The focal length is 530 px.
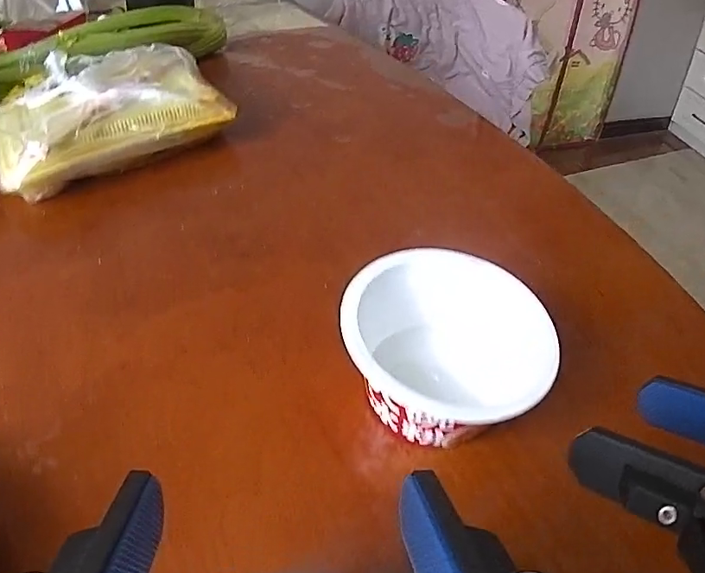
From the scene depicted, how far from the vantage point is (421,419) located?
0.771 ft

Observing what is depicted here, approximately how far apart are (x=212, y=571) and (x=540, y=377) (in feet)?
0.573

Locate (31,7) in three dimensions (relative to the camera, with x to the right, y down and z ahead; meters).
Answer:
(-0.397, -0.380, 0.527)

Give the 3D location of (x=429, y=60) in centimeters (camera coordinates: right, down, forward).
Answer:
(21.5, -59.7, 130.6)

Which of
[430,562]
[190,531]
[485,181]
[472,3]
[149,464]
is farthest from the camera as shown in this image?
[472,3]

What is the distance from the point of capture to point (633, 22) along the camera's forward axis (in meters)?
1.869

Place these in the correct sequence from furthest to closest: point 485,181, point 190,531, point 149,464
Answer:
point 485,181
point 149,464
point 190,531

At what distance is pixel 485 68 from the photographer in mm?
1276

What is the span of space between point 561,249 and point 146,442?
0.328 m

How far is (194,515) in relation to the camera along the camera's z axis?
22.1cm

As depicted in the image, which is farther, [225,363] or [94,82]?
[94,82]

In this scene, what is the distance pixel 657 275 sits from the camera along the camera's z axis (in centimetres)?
39.2

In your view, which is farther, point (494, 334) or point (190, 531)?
point (494, 334)

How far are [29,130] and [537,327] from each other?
39.1cm

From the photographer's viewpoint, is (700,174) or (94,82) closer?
(94,82)

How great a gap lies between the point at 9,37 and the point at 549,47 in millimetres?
1799

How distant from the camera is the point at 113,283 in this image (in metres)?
0.323

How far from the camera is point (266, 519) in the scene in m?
0.224

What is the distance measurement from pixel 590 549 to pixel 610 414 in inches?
3.50

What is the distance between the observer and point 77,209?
38.0 cm

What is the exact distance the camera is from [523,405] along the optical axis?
22.0cm

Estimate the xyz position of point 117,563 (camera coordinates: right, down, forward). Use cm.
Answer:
(-4.2, 5.0, 7.9)

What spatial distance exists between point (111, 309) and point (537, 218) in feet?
1.100
